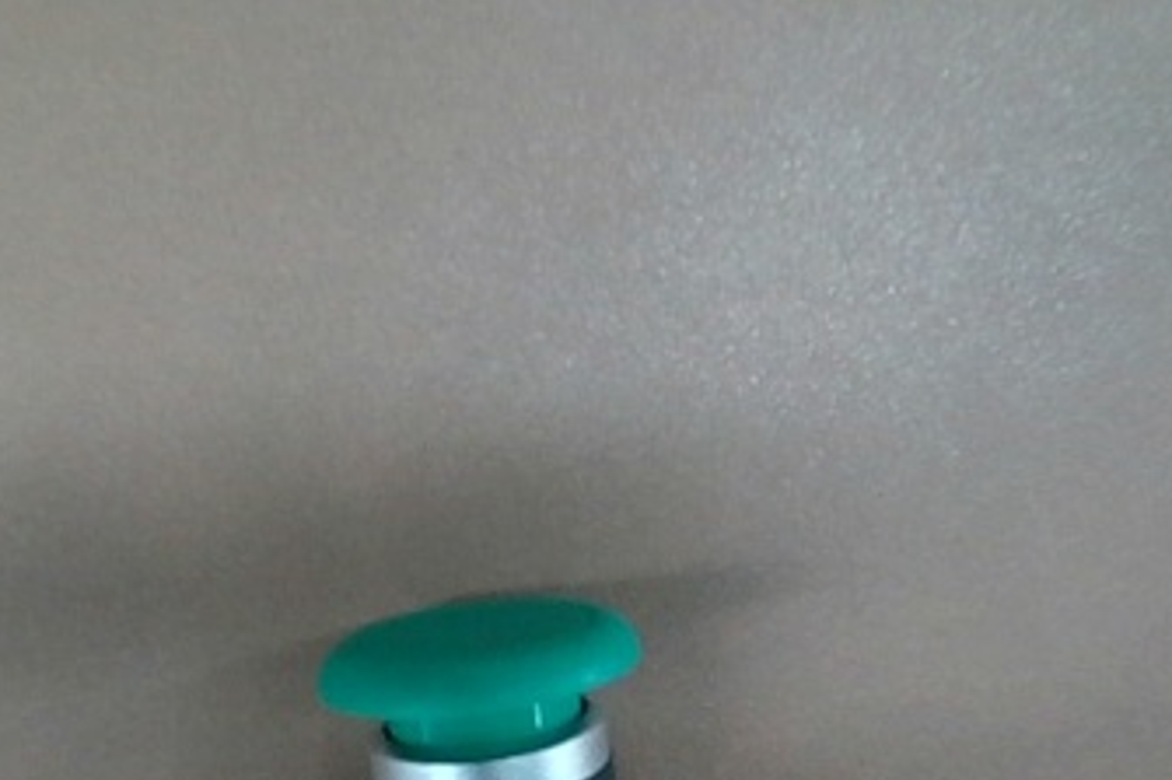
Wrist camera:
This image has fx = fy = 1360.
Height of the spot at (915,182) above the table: 0 mm
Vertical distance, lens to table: 182 mm
